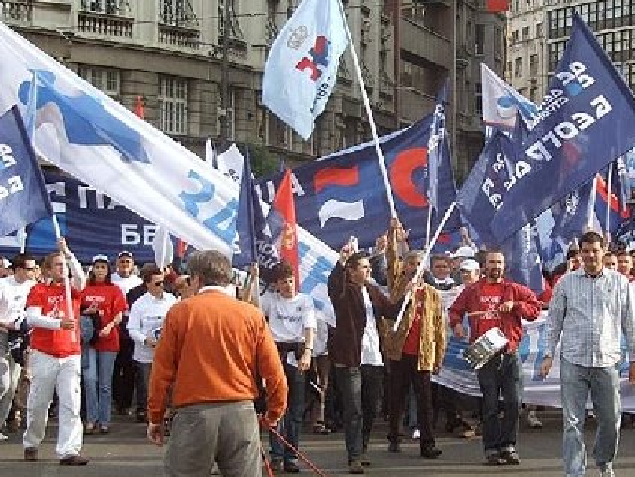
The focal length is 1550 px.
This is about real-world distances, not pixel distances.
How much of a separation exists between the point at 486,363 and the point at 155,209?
10.3 feet

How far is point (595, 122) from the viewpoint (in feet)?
42.4

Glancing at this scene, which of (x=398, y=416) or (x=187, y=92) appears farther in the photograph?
(x=187, y=92)

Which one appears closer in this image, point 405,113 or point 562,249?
point 562,249

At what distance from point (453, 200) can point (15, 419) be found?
510cm

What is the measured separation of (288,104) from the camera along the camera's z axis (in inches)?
604

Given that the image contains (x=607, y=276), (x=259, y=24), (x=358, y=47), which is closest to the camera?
(x=607, y=276)

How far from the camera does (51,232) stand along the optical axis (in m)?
18.4

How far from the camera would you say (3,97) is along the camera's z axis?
13.7 m

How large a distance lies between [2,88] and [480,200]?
4.32 metres

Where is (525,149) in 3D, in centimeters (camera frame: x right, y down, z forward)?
(179, -76, 1325)

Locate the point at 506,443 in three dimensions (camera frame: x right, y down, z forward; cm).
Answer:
(158, 171, 1285)

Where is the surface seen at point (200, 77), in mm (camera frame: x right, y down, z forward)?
(-2591, -3584, 34774)

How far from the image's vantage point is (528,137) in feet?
43.6

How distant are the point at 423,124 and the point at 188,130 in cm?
1954

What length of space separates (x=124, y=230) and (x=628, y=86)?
6427 mm

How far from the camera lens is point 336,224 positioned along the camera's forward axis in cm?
1548

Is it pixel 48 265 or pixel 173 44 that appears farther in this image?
pixel 173 44

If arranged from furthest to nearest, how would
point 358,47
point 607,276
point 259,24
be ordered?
1. point 259,24
2. point 358,47
3. point 607,276

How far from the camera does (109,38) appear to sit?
32.8 meters

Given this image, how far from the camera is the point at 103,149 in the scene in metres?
13.5

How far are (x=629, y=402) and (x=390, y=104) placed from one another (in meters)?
25.3

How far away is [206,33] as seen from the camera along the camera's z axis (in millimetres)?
35775
